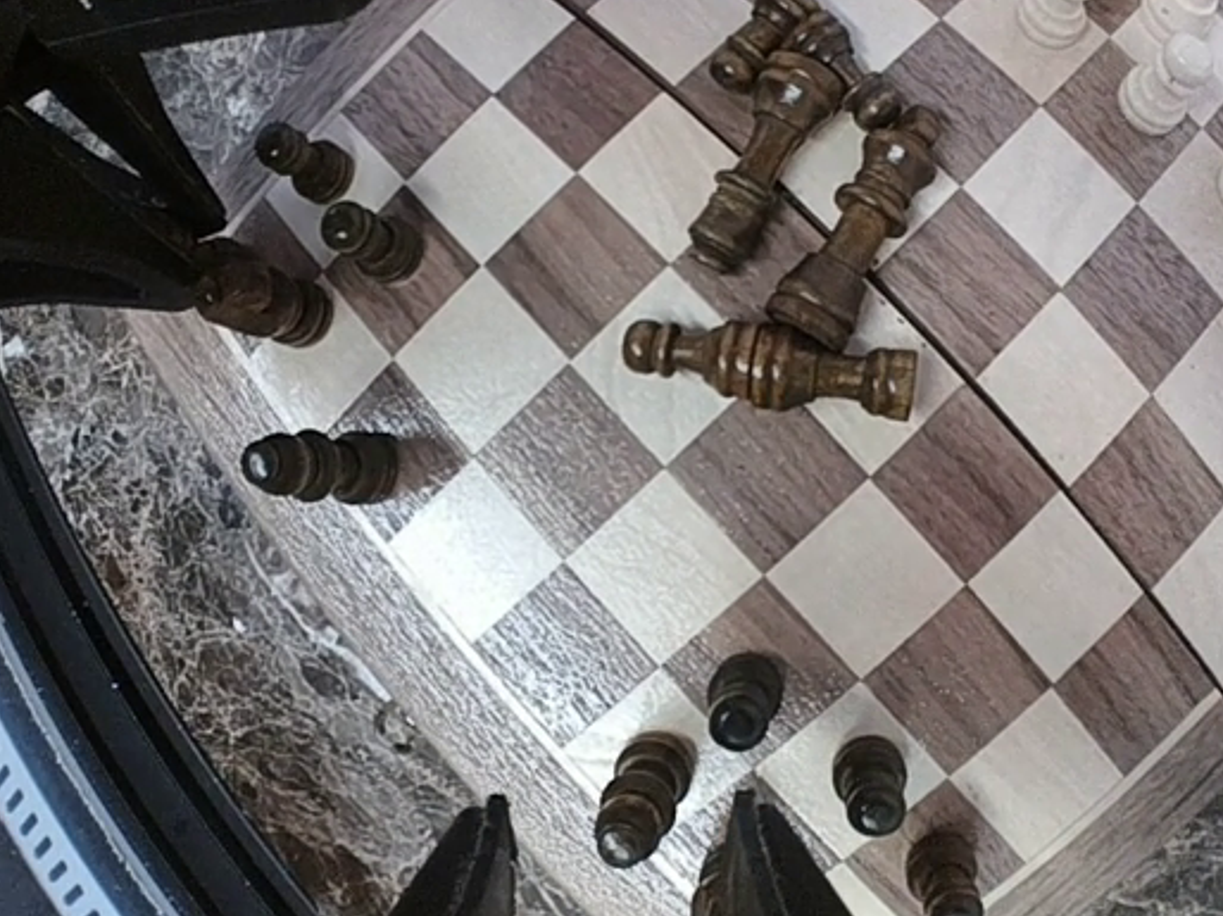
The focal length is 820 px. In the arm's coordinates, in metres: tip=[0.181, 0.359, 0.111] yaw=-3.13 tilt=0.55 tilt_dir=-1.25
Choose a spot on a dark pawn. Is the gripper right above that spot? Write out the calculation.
Dark pawn: at (745, 688)
Spot straight below the gripper: (684, 696)
Offset right in the picture: about 0.014 m
Offset up in the picture: about 0.008 m
Picture right, in the arm's axes = (cos(yaw), sin(yaw)) = (cos(-3.13), sin(-3.13)) = (-1.000, -0.012)
Picture up, in the arm's axes = (-sin(yaw), cos(yaw)) = (0.012, -1.000)
Move = offset right * picture right + offset up * picture up = 0.014 * (-1.000, -0.012) + 0.008 * (0.012, -1.000) = (-0.014, -0.008) m
Target = tip + move = (0.181, 0.359) + (-0.014, -0.008) = (0.167, 0.351) m
Distance to move = sqrt((-0.014)^2 + (-0.008)^2) = 0.016 m
Lined up (within 0.02 m)? 0.016 < 0.02, so yes
